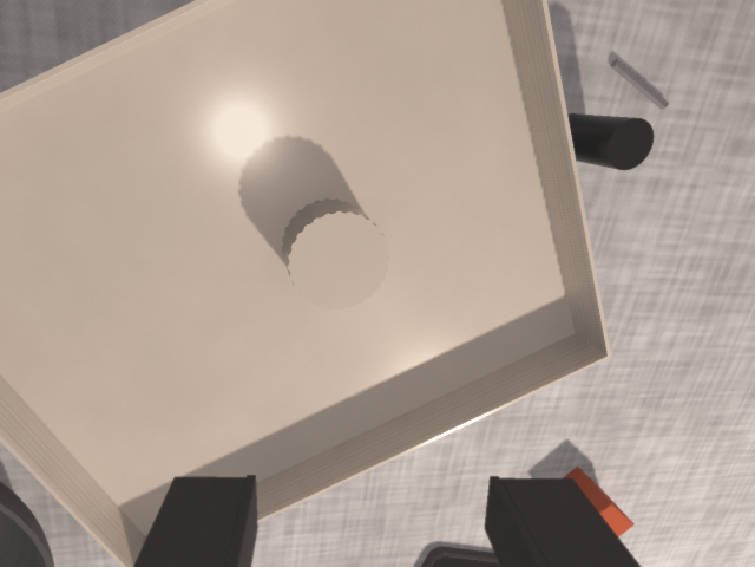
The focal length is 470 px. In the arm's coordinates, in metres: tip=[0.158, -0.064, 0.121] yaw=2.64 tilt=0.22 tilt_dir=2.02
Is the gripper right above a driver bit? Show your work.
Driver bit: pixel (639, 84)
Going straight down, the gripper lands at: (292, 272)
Error right in the picture ≈ 0.178 m
Error up in the picture ≈ 0.077 m
Picture right, in the arm's axes = (cos(yaw), sin(yaw)) = (cos(2.64), sin(2.64)) = (-0.877, 0.481)
Picture up, in the arm's axes = (-sin(yaw), cos(yaw)) = (-0.481, -0.877)
Move = error right * picture right + error up * picture up = 0.178 * (-0.877, 0.481) + 0.077 * (-0.481, -0.877) = (-0.193, 0.018) m
New position = tip + move = (0.158, -0.064) + (-0.193, 0.018) = (-0.035, -0.046) m
Distance to move = sqrt((-0.193)^2 + 0.018^2) = 0.194 m
Lined up (within 0.02 m)? 0.194 >= 0.02, so no
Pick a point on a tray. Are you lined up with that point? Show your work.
Tray: pixel (171, 221)
Going straight down, the gripper lands at: (292, 272)
Error right in the picture ≈ -0.054 m
Error up in the picture ≈ 0.019 m
Picture right, in the arm's axes = (cos(yaw), sin(yaw)) = (cos(2.64), sin(2.64)) = (-0.877, 0.481)
Picture up, in the arm's axes = (-sin(yaw), cos(yaw)) = (-0.481, -0.877)
Move = error right * picture right + error up * picture up = -0.054 * (-0.877, 0.481) + 0.019 * (-0.481, -0.877) = (0.038, -0.043) m
New position = tip + move = (0.158, -0.064) + (0.038, -0.043) = (0.196, -0.107) m
Distance to move = sqrt(0.038^2 + (-0.043)^2) = 0.057 m
Lined up (within 0.02 m)? 0.057 >= 0.02, so no
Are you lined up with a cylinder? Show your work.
Cylinder: pixel (610, 139)
Going straight down, the gripper lands at: (292, 272)
Error right in the picture ≈ 0.137 m
Error up in the picture ≈ 0.054 m
Picture right, in the arm's axes = (cos(yaw), sin(yaw)) = (cos(2.64), sin(2.64)) = (-0.877, 0.481)
Picture up, in the arm's axes = (-sin(yaw), cos(yaw)) = (-0.481, -0.877)
Move = error right * picture right + error up * picture up = 0.137 * (-0.877, 0.481) + 0.054 * (-0.481, -0.877) = (-0.146, 0.019) m
New position = tip + move = (0.158, -0.064) + (-0.146, 0.019) = (0.012, -0.045) m
Distance to move = sqrt((-0.146)^2 + 0.019^2) = 0.147 m
Lined up (within 0.02 m)? 0.147 >= 0.02, so no
